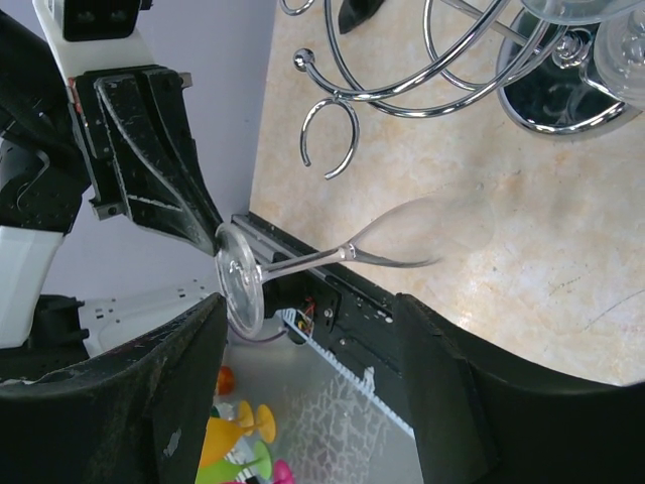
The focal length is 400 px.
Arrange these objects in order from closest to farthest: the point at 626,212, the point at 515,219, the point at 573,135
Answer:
the point at 626,212, the point at 573,135, the point at 515,219

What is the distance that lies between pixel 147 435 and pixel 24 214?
33.5 centimetres

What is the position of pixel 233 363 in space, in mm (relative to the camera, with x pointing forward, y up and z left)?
(923, -277, 208)

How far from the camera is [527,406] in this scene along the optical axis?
2.21 inches

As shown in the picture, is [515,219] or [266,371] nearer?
[515,219]

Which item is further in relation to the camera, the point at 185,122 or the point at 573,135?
the point at 573,135

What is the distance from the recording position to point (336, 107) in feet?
2.02

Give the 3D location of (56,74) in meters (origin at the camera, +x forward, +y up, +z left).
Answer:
(0.282, 0.124, 0.192)

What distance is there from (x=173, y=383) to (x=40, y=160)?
30.2cm

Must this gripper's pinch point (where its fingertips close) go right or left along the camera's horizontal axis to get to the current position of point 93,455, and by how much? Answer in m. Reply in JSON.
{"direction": "left", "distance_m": 0.031}

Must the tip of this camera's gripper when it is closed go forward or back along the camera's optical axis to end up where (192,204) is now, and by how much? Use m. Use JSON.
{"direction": "forward", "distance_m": 0.098}

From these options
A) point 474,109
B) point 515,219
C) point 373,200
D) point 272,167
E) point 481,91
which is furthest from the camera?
point 272,167

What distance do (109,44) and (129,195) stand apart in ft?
0.31

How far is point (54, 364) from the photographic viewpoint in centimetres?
45.8

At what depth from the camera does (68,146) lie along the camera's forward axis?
31.0cm

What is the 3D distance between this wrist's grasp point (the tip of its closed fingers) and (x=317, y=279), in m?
0.50

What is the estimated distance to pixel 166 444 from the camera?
8.7cm

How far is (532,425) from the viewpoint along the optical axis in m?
0.06

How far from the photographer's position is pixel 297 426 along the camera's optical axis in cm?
71.3

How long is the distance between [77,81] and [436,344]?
24.6 cm

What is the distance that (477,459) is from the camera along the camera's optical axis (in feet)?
0.24

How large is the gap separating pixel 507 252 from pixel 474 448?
370 millimetres

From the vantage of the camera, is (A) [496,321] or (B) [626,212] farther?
(A) [496,321]

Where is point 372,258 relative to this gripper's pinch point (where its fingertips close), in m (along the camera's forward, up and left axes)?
(0.131, 0.011, -0.039)

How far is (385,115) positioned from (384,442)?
44.9cm

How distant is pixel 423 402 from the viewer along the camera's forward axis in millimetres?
108

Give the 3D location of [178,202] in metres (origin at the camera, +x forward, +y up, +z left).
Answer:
(0.249, 0.027, 0.091)
